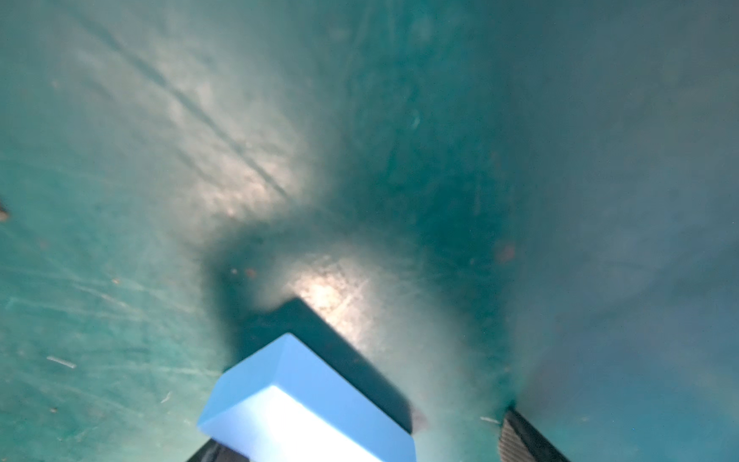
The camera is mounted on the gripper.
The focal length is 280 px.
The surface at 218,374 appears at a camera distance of 81 millimeters.
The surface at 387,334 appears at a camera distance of 71 millimeters.
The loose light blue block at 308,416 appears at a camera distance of 66 millimeters.
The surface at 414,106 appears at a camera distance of 46 millimeters.
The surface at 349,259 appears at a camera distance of 61 millimeters.
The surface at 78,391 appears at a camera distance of 87 millimeters.
